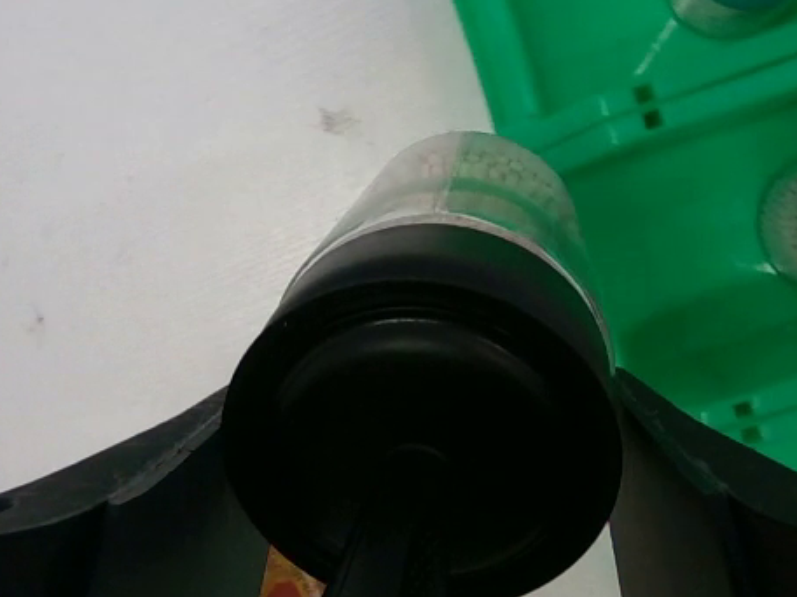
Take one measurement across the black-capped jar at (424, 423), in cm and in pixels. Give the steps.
Physical span: about 6.1 cm
Opposite edges: (229, 477), (612, 372)
Span in the image = sqrt((612 - 229)^2 + (477 - 372)^2) = 397 px
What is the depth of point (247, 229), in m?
0.34
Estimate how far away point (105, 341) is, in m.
0.36
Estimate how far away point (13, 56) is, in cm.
34.4
